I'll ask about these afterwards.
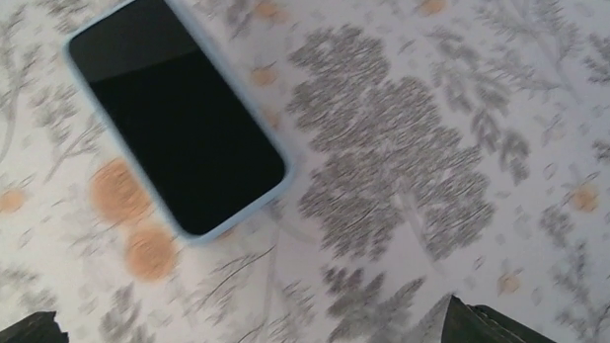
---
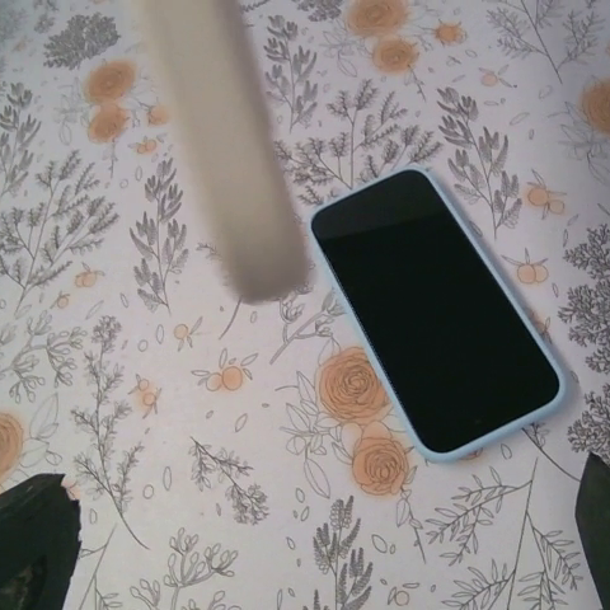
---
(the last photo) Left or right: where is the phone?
right
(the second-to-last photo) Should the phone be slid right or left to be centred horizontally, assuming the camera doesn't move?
right
